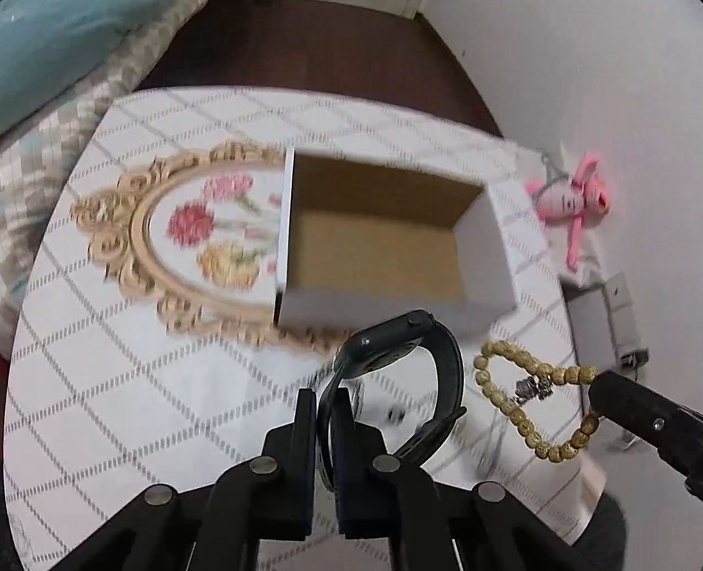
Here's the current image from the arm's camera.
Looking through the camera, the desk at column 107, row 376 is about 20.2 cm away.
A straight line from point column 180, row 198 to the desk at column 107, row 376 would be 17.2 cm long.
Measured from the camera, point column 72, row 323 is 20.8 cm away.
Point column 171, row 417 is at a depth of 20.6 cm.
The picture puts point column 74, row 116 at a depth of 28.9 cm.
